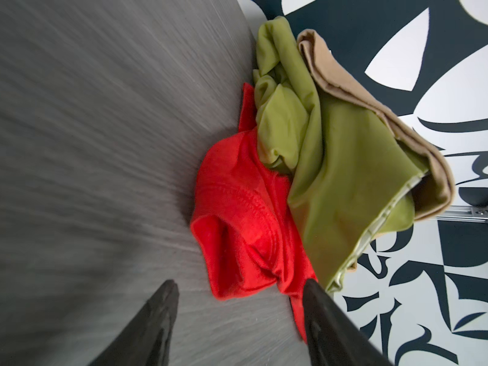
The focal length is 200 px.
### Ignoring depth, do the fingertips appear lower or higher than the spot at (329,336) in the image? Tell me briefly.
In the image, the fingertips appear higher than the spot at (329,336).

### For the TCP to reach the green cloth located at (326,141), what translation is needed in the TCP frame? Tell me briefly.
Estimate: 2.9 inches right, 1.5 inches up and 3.7 inches forward.

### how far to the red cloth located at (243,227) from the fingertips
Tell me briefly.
Around 1.6 inches, I'd say.

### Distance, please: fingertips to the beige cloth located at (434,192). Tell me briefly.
About 6.4 inches.

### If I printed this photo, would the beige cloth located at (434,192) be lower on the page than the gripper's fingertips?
No.

